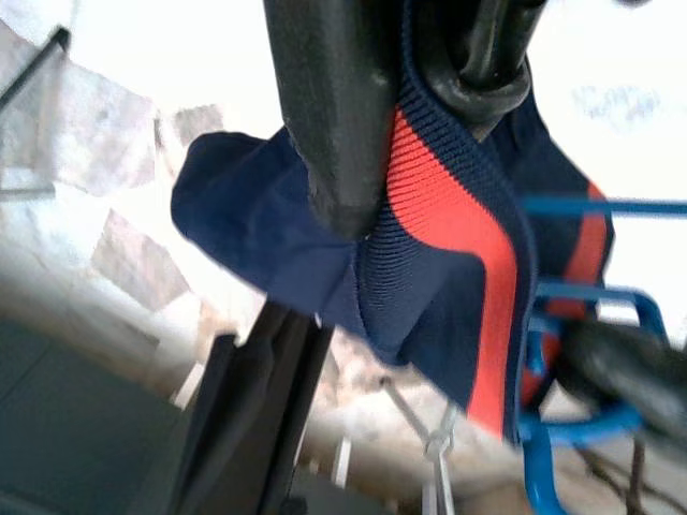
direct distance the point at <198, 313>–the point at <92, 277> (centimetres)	31.1
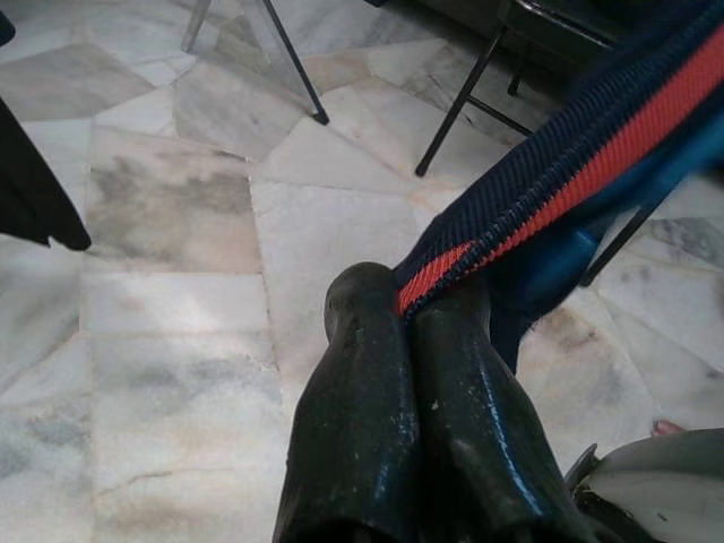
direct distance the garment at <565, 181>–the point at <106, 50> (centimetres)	128.2
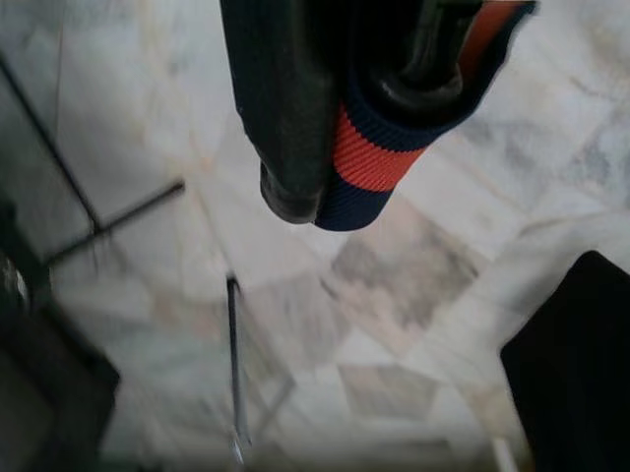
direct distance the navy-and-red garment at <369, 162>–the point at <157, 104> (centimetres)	77.5
